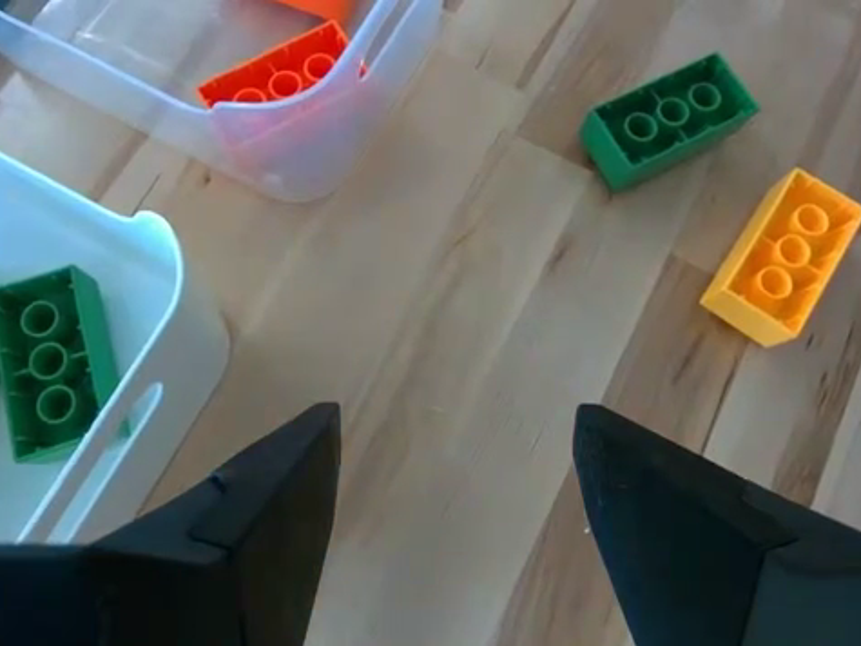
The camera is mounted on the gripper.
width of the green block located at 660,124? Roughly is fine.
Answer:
0.03 metres
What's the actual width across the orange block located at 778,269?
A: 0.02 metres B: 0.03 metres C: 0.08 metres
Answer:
B
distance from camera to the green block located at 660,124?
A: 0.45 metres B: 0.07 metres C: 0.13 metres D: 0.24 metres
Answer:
D
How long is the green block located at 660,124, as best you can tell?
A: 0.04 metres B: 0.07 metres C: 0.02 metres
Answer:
B
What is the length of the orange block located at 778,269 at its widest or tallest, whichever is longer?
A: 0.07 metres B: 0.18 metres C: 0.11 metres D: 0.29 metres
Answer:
A
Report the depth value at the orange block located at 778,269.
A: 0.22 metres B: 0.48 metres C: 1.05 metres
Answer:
A
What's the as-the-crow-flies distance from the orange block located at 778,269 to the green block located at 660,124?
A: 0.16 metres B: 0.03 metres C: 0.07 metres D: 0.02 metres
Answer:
C
